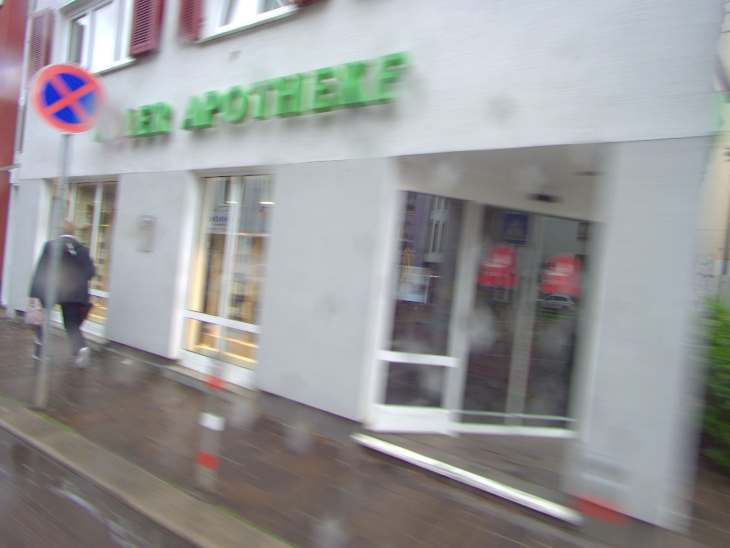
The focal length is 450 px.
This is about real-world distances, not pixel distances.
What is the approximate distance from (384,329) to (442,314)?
11.8 feet

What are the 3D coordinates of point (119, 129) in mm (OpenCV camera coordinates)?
(-3299, -1866, 6003)

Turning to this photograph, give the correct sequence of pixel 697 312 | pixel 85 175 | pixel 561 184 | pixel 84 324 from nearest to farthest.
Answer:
pixel 697 312 → pixel 561 184 → pixel 84 324 → pixel 85 175

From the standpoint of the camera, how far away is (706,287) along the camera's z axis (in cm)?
265

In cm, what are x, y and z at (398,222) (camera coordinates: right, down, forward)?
(29, -43, 396)

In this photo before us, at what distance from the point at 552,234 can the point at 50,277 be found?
7.56 m

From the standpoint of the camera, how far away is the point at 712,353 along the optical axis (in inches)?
175

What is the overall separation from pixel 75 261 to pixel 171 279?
3.82ft

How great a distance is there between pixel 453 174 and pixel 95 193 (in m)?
5.76

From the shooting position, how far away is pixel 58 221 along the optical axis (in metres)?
7.68

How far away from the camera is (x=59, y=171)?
7.09 metres

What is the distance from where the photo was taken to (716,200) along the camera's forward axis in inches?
104

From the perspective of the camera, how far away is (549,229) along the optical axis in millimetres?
8054

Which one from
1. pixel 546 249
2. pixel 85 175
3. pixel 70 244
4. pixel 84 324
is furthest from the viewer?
pixel 546 249

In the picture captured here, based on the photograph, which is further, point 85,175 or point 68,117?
point 85,175

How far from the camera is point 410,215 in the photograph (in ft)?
29.5

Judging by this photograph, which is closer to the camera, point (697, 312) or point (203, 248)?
point (697, 312)

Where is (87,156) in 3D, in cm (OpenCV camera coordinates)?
(-412, -167, 662)

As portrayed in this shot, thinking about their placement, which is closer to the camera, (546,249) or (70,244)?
(70,244)

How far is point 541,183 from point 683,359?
2.01 m

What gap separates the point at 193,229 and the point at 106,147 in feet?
7.25

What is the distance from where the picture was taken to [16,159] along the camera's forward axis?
880cm

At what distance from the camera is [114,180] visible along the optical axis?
645 cm
